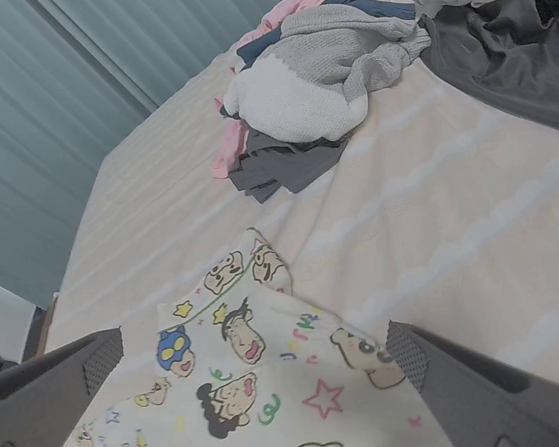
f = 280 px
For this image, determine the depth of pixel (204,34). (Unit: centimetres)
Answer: 105.7 centimetres
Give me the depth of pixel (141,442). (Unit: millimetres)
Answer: 205 millimetres
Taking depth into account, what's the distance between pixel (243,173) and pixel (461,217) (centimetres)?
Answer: 23.0 centimetres
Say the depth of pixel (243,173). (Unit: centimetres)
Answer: 32.7 centimetres
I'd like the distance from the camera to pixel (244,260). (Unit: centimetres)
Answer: 27.6 centimetres
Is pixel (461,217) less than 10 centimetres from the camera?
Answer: no
